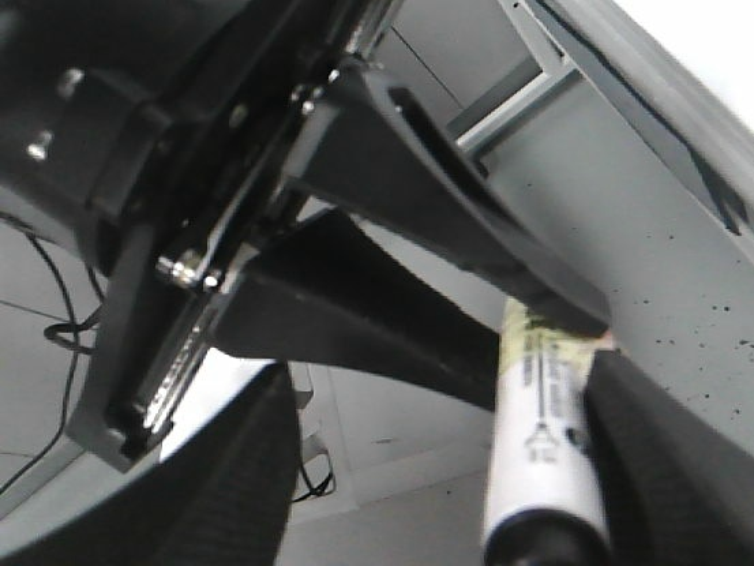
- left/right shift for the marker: right by 12 millimeters
